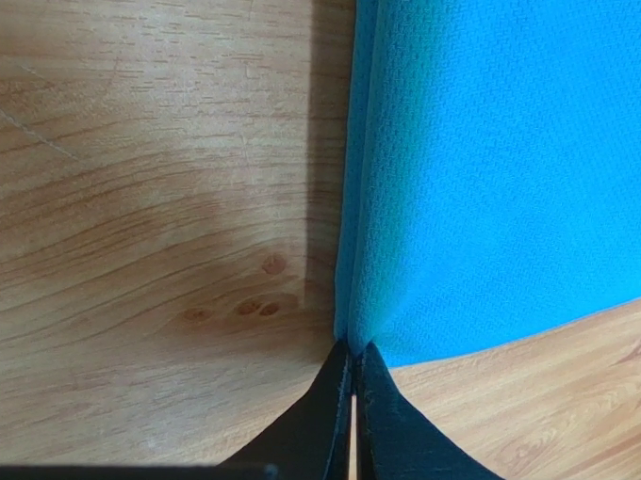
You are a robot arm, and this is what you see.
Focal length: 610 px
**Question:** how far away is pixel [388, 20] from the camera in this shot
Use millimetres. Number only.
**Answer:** 107

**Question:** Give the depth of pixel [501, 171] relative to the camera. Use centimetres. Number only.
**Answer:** 13.8

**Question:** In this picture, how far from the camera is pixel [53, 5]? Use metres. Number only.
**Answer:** 0.085

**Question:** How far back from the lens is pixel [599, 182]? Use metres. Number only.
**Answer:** 0.157

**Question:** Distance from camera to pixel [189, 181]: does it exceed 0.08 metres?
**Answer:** Yes.

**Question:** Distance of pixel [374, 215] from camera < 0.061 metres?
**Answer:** No.

